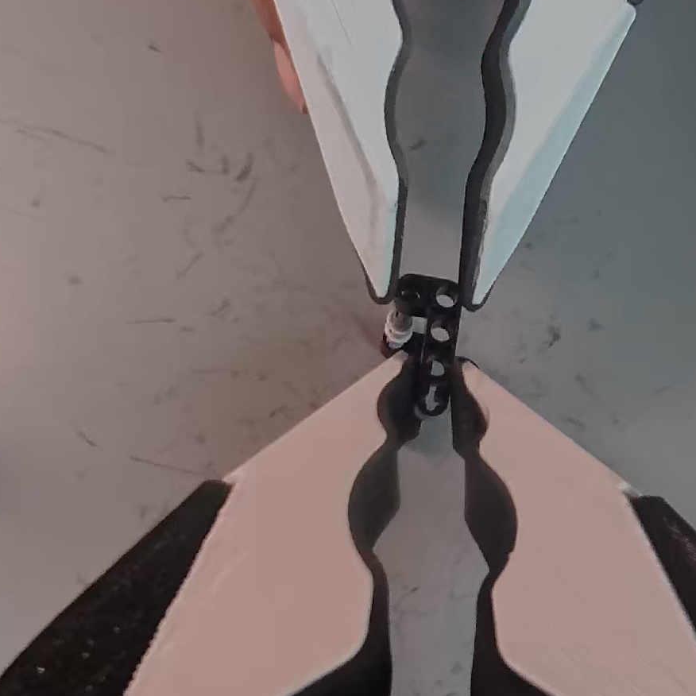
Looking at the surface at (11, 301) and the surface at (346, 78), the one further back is the surface at (11, 301).
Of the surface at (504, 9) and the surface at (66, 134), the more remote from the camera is the surface at (66, 134).
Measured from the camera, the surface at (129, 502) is 18 centimeters away.
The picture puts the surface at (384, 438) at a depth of 11 centimeters.
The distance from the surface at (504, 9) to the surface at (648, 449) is 13 centimeters.
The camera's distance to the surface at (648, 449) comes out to 19 centimeters.
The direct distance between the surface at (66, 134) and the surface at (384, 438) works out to 14 centimeters.
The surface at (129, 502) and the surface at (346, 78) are 12 centimeters apart.
